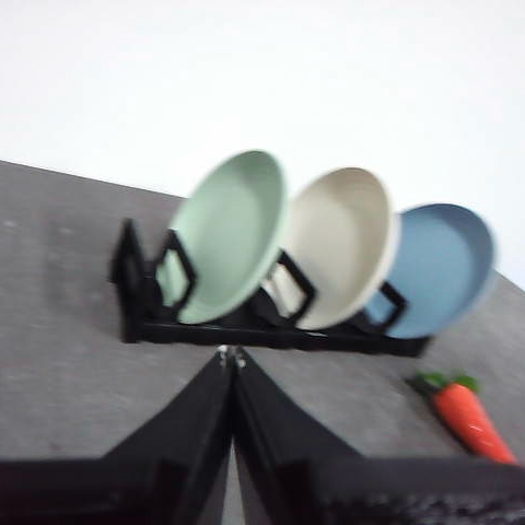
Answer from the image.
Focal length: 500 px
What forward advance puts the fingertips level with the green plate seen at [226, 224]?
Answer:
43.0 cm
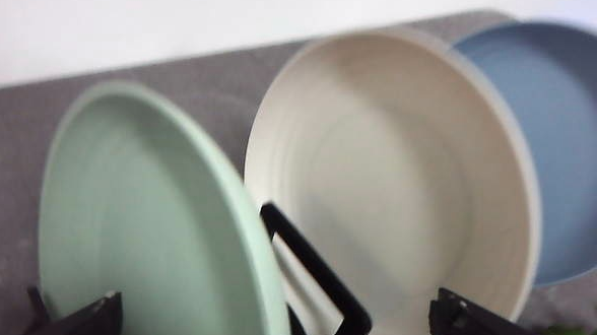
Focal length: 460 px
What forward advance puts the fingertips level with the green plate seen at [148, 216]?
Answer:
9.8 cm
